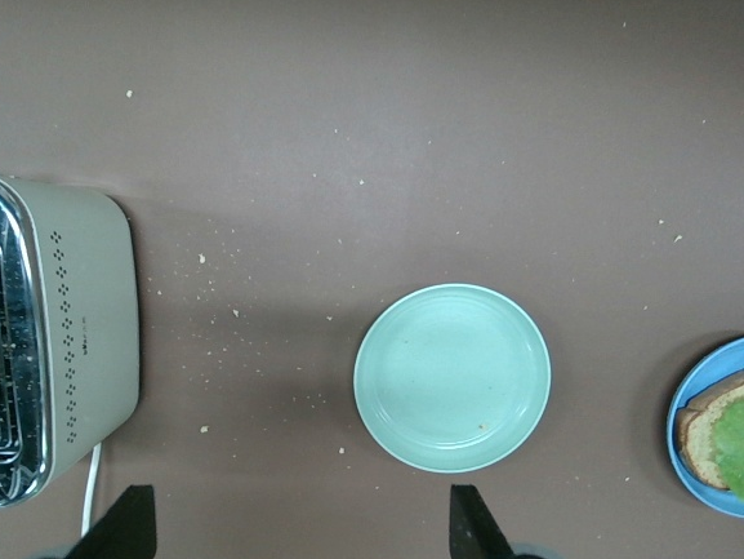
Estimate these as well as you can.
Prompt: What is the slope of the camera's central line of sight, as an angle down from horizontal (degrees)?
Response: around 84°

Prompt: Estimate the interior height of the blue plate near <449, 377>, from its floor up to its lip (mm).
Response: around 13 mm

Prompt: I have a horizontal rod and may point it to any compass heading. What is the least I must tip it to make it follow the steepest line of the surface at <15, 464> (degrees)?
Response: around 12°

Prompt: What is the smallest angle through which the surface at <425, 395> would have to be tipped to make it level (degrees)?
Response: around 2°

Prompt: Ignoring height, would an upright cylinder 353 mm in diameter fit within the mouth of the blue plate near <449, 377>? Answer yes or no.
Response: no

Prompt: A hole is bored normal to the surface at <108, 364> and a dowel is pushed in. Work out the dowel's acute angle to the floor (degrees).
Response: around 1°

